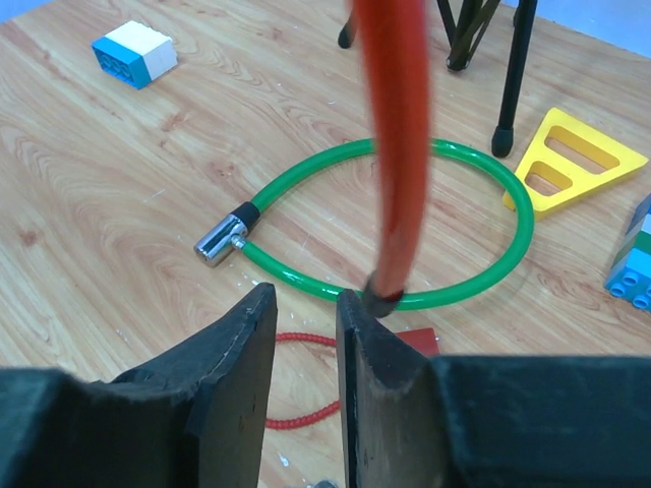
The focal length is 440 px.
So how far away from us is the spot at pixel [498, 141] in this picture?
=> 392 mm
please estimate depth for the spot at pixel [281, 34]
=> 520 mm
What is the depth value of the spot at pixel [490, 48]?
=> 499 mm
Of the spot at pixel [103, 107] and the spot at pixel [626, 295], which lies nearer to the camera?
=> the spot at pixel [626, 295]
